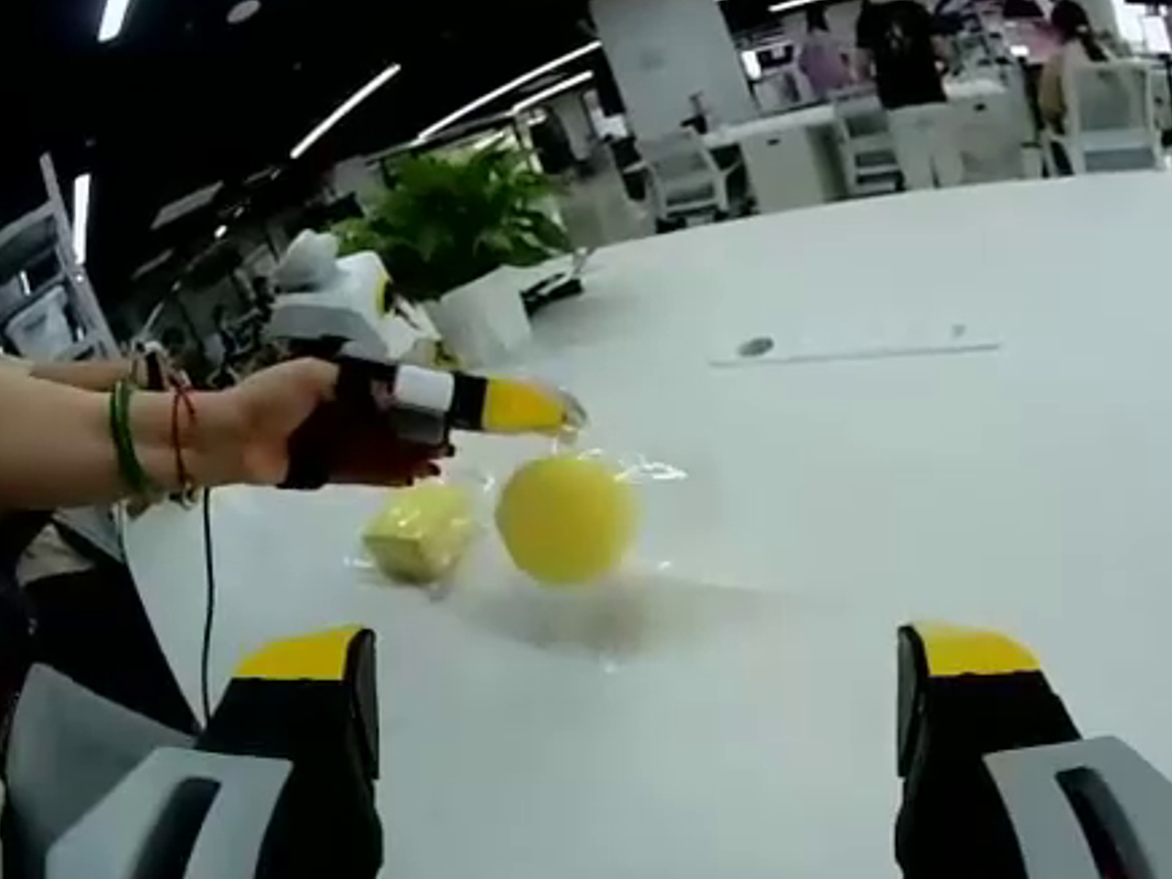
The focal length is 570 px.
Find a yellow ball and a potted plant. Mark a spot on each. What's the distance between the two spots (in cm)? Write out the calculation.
Yellow ball: at (568, 517), depth ≈ 28.9 cm
Potted plant: at (461, 219), depth ≈ 75.3 cm
Gap across the image ≈ 37.1 cm
Depth gap = 75.3 − 28.9 = 46.4 cm
Distance = √(gap across the image² + depth gap²) = √(37.1² + 46.4²) = 59.4 cm
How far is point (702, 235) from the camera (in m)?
1.13
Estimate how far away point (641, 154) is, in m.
3.49
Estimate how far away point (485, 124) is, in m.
5.12
